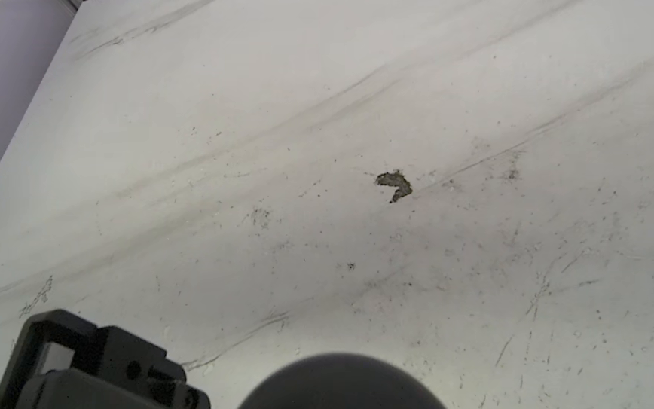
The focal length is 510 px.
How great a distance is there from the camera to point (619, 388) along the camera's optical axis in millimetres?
315

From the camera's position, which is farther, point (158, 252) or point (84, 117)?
point (84, 117)

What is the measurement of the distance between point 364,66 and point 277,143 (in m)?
0.108

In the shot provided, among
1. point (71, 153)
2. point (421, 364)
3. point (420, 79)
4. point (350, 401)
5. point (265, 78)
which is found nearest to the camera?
point (350, 401)

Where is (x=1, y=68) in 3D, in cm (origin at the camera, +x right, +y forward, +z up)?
(-44.8, 65.5, 17.6)

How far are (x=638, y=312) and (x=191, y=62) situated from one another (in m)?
0.479

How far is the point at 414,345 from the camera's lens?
36.2cm

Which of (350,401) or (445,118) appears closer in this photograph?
(350,401)

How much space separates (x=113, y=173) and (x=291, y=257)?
24.9 centimetres

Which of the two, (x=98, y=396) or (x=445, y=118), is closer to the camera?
(x=98, y=396)

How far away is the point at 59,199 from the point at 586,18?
1.796 feet

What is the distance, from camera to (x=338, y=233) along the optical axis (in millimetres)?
419

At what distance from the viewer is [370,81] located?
1.558ft

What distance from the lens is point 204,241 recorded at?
46.0 cm

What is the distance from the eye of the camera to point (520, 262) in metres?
0.363

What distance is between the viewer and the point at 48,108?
2.098ft

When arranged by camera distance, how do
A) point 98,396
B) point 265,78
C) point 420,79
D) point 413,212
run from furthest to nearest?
point 265,78, point 420,79, point 413,212, point 98,396

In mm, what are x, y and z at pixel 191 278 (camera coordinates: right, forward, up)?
(-122, 448, -60)

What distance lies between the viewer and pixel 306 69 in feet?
1.674

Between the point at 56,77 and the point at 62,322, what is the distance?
2.013 feet

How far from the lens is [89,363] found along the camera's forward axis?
0.531 feet

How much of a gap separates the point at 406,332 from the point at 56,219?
15.82 inches

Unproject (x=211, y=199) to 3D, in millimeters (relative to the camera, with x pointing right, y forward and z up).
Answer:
(-112, 479, 6)
